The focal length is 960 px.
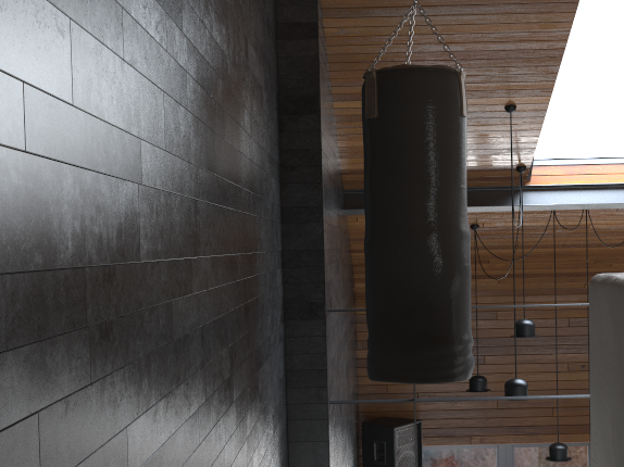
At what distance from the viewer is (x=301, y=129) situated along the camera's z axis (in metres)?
4.91

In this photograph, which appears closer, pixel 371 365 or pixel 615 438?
pixel 615 438

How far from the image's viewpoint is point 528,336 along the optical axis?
6862 millimetres

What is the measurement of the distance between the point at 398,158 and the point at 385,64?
204 centimetres

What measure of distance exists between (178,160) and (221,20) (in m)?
0.88

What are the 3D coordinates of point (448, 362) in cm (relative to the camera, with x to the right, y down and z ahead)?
(54, 51, 377)

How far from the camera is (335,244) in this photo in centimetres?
595

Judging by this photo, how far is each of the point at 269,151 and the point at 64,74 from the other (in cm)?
299

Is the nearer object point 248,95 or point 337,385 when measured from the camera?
point 248,95

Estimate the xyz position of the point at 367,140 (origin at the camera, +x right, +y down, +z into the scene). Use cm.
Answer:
(23, -38, 391)

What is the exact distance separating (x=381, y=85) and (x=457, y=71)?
338 mm

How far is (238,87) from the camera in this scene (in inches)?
128

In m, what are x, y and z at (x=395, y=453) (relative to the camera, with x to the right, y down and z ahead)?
(0.76, 2.02, 8.75)

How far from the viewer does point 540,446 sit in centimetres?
983

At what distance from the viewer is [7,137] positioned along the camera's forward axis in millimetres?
1097

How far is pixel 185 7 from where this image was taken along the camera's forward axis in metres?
2.27

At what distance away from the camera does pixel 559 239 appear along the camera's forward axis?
825 cm

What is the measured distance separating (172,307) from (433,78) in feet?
6.83

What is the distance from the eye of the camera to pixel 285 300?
490 centimetres

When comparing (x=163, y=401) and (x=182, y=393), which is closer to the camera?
(x=163, y=401)

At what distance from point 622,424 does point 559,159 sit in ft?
14.6

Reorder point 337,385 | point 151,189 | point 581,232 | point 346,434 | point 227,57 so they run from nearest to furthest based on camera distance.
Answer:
point 151,189 → point 227,57 → point 337,385 → point 346,434 → point 581,232

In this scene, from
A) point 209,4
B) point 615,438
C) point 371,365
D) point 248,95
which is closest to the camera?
point 209,4
